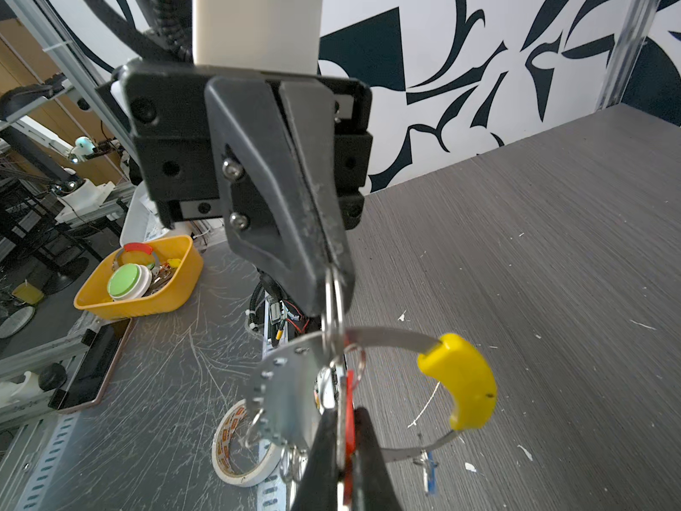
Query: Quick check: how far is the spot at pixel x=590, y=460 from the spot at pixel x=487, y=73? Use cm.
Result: 64.7
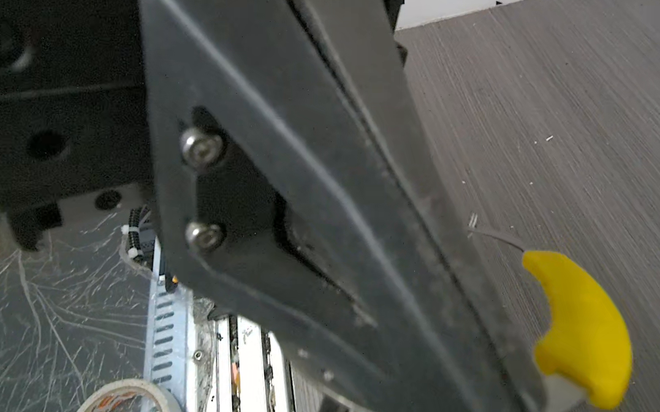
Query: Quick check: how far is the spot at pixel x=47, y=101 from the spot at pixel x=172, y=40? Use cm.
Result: 2.8
